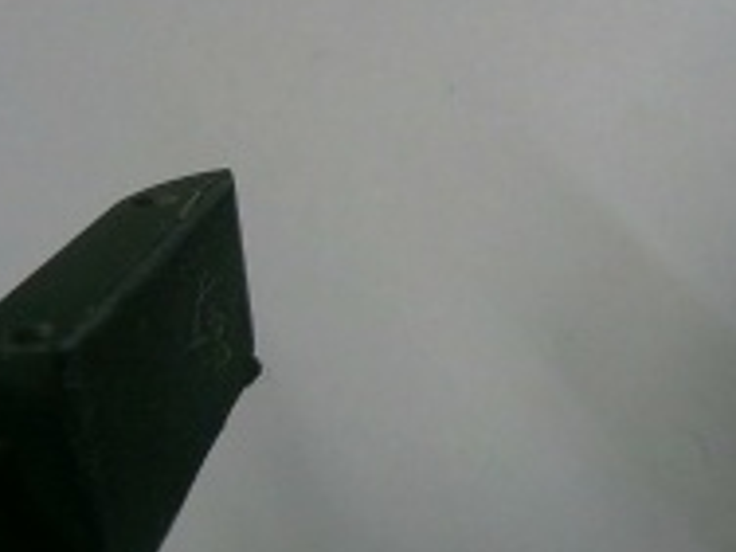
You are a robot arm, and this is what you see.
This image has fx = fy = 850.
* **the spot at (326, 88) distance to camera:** 20 centimeters.
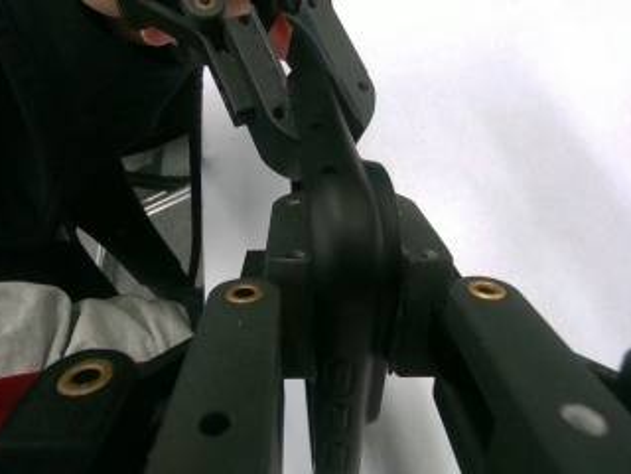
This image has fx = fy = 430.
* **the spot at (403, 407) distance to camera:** 22 centimeters.
